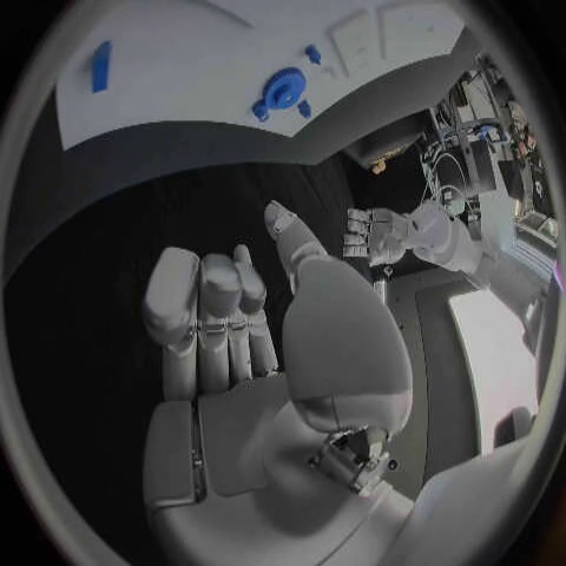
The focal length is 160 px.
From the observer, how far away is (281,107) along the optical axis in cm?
16.9

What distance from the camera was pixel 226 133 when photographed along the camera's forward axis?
0.675 feet

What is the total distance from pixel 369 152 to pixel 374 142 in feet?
0.266

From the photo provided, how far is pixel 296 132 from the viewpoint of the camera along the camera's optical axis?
1.020 ft

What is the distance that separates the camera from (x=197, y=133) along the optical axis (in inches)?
6.63

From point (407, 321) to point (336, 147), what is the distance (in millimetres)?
2139

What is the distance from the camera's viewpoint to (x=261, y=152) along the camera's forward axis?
13.10 inches

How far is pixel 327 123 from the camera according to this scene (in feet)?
1.028

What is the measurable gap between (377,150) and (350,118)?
975 mm

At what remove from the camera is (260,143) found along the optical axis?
289mm

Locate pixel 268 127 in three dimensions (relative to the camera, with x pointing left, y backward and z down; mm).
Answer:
(19, -238, -226)

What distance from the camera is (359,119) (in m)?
0.334

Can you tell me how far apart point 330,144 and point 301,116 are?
31.2 centimetres

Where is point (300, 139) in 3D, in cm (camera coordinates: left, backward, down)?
(-5.7, -35.4, -30.2)

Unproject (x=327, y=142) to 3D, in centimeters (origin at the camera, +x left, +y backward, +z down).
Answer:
(-16.2, -43.7, -37.4)

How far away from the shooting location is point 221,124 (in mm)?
178
